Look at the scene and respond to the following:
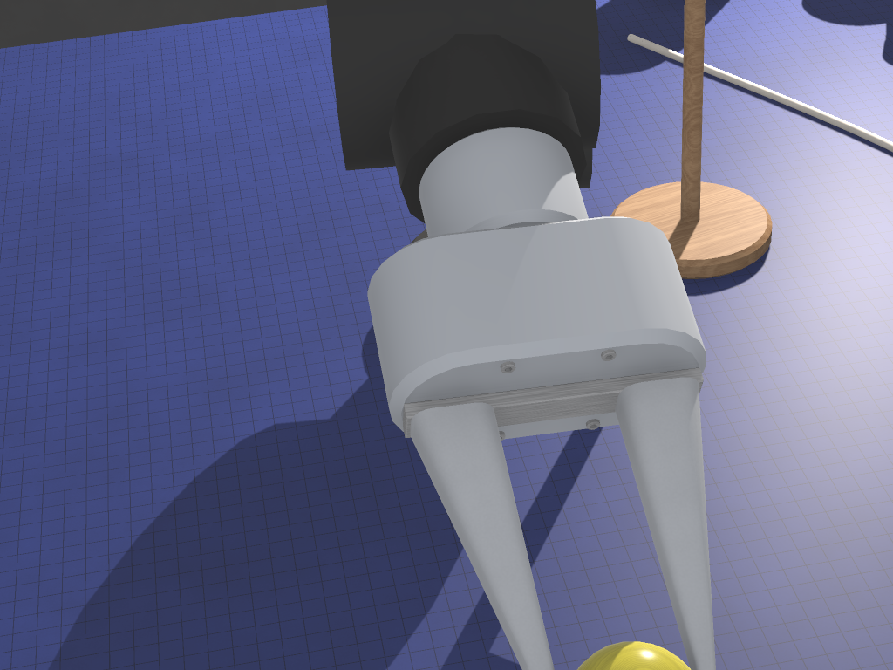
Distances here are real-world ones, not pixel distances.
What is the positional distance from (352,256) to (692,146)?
0.227 m

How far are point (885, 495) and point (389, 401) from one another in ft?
1.236

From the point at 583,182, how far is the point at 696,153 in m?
0.120

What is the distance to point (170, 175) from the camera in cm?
116.0

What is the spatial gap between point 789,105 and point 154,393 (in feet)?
1.696

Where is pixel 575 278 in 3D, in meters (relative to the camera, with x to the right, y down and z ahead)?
(0.043, -0.019, 0.551)

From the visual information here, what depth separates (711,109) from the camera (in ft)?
3.900

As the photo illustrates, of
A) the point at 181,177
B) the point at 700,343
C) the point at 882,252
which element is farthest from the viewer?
the point at 181,177

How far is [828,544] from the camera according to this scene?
80.5 cm

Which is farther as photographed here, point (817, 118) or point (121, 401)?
point (817, 118)

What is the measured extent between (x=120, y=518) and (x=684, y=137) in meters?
0.409

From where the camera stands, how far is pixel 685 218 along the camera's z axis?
1.032m

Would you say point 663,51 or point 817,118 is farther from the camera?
point 663,51

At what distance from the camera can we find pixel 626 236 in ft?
1.850

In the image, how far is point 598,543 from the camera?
81.6 cm

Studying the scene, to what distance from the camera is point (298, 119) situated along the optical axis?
1.218 meters

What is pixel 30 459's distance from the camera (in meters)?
0.903

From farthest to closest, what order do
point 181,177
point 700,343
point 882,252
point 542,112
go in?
point 181,177, point 882,252, point 542,112, point 700,343

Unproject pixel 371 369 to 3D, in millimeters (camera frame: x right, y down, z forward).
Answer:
(-43, 20, 951)

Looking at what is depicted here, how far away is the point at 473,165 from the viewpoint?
0.581 metres

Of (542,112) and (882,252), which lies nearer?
(542,112)

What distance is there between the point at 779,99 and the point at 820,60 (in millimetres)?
79

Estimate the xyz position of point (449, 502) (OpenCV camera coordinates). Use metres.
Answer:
(0.001, 0.053, 0.525)
